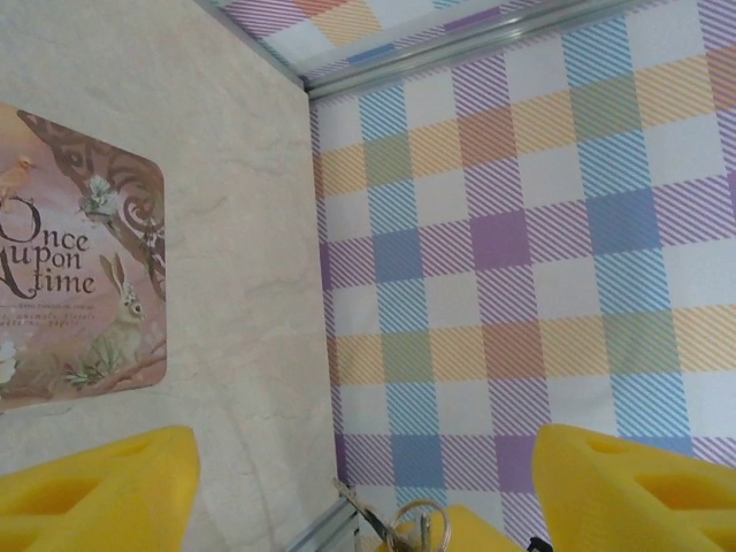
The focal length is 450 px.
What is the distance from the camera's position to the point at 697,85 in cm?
63.1

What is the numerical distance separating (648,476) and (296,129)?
2.507 ft

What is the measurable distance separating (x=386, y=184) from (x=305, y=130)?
0.172 meters

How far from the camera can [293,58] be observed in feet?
2.550

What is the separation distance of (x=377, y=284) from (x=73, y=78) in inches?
21.10

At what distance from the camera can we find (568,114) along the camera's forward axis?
69.8 cm

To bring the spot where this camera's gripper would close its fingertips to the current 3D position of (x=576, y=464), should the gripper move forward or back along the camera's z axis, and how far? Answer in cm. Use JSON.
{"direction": "back", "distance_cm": 1.7}

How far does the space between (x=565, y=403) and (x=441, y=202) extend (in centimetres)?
37.3

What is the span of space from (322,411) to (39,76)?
56.4 centimetres

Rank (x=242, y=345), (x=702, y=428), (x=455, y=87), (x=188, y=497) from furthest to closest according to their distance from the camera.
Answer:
1. (x=455, y=87)
2. (x=702, y=428)
3. (x=242, y=345)
4. (x=188, y=497)

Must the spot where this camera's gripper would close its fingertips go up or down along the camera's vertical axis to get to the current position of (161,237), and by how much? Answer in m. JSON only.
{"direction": "up", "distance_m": 0.067}

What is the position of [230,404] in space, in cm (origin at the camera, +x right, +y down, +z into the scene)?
(-15.5, 15.0, 53.4)

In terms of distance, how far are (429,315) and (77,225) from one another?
569 millimetres

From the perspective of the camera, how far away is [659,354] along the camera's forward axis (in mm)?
631

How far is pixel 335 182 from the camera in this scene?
859 millimetres

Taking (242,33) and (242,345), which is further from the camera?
(242,33)

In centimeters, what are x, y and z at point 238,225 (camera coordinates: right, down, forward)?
(-16.1, -6.8, 59.2)

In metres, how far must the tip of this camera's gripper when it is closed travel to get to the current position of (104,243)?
0.293

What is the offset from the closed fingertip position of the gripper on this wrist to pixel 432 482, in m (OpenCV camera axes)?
(0.118, 0.306, 0.655)

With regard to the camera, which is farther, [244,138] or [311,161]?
[311,161]

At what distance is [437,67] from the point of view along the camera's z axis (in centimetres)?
78.1

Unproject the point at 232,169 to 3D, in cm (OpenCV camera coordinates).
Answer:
(-16.9, -14.2, 59.3)

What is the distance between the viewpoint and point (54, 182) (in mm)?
287

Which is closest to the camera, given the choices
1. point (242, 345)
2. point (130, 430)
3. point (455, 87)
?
point (130, 430)

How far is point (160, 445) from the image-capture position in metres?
0.079

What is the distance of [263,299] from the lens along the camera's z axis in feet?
2.035

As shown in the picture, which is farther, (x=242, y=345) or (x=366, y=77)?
(x=366, y=77)
